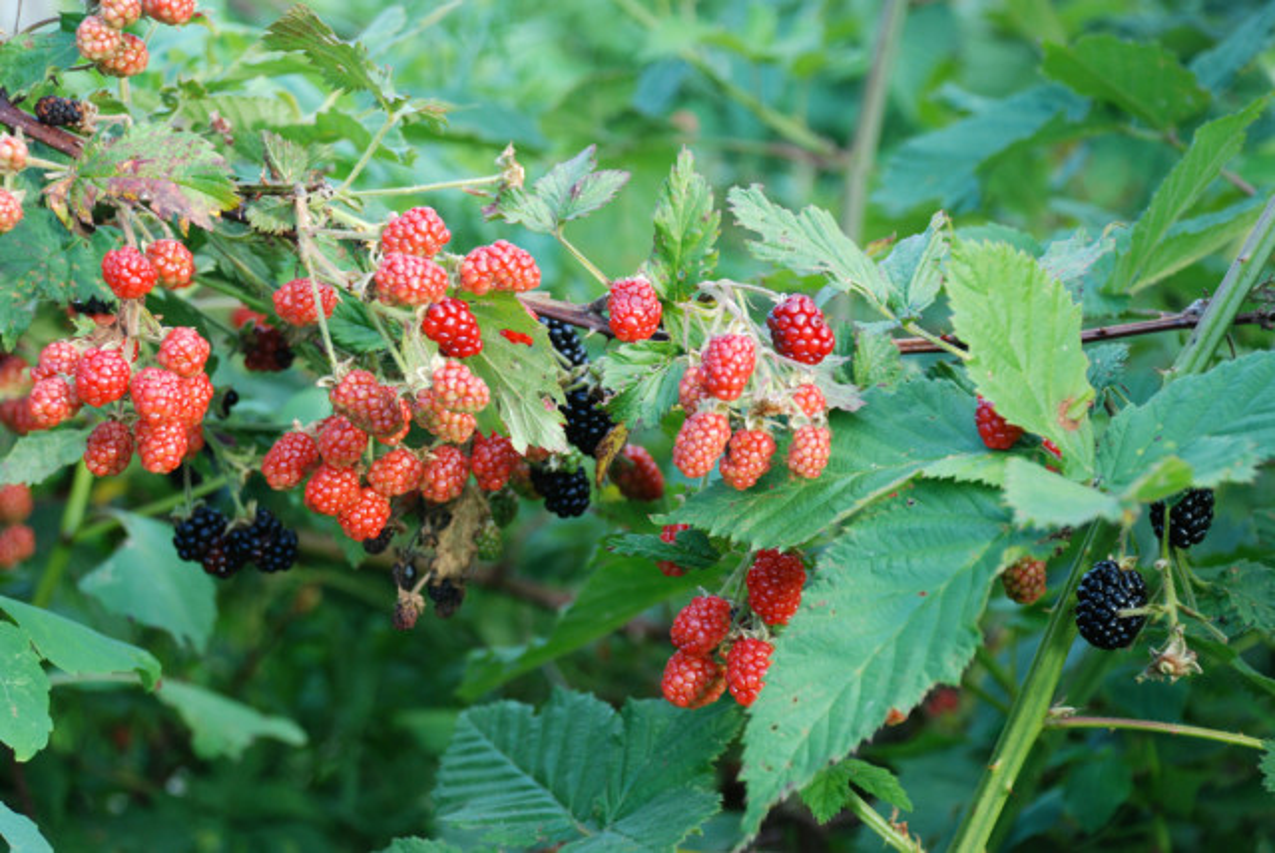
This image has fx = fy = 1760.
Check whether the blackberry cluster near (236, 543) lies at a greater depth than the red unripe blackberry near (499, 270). Yes.
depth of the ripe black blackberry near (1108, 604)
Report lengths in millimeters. Roughly 382 millimeters.
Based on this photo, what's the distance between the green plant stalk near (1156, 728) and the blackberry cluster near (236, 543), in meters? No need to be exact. That's roughly 0.23 meters.
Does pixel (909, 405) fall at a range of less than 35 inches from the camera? Yes.
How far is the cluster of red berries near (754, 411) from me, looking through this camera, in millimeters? I'd say 371 millimeters.
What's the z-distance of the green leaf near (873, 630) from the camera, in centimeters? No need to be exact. Close to 35 centimeters.
